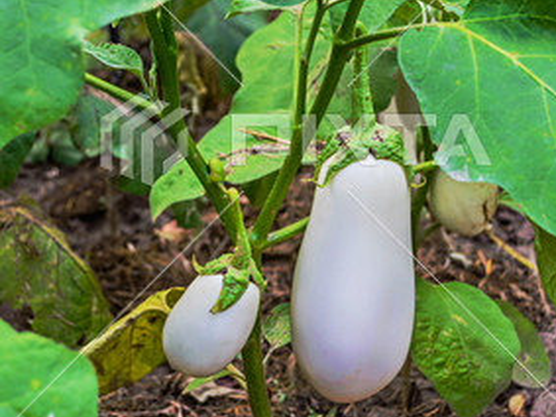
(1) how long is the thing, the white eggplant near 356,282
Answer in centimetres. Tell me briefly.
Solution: 14.9 cm or so.
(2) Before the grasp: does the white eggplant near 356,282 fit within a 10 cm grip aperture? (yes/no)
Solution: yes
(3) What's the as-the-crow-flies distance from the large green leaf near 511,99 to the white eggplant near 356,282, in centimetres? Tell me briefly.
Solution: It comes to 16.1 cm.
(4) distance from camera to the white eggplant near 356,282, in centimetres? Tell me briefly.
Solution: 79.1 cm or so.
